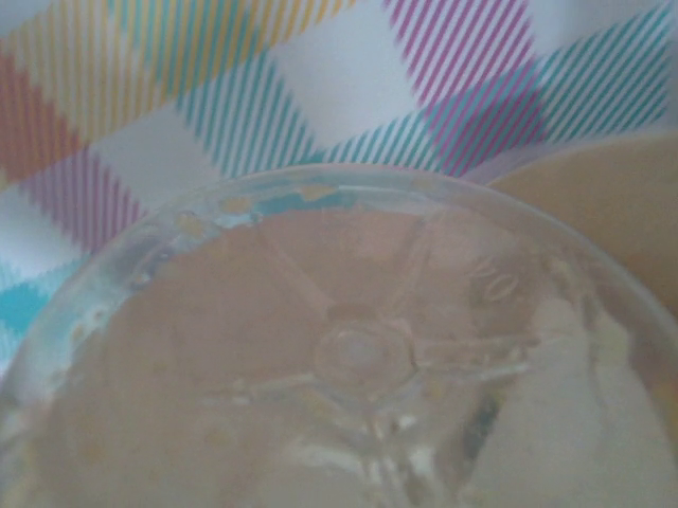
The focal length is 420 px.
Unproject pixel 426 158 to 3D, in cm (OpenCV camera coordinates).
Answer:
(7.8, -8.2, 35.0)

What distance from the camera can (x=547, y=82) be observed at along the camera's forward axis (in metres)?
0.312

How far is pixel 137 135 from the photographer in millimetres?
340

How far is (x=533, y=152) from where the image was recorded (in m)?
0.345

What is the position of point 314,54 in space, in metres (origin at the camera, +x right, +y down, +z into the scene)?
(-0.014, -0.146, 0.301)

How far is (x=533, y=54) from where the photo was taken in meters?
0.300

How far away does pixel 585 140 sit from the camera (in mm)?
338

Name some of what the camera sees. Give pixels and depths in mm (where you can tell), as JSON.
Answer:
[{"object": "plaid wall", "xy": [317, 65], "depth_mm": 306}, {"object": "clear plastic bottle", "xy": [360, 350]}]

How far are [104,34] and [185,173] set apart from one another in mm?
115

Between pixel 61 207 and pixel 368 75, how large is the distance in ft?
0.990

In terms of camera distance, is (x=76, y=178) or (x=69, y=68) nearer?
(x=69, y=68)

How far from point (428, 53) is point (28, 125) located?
0.322m

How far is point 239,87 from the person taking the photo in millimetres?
316

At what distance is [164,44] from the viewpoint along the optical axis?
0.298 meters

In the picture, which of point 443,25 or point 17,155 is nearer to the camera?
point 443,25

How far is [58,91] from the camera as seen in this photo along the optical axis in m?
0.319

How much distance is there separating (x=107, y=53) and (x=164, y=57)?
42 millimetres

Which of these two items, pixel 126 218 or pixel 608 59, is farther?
pixel 126 218
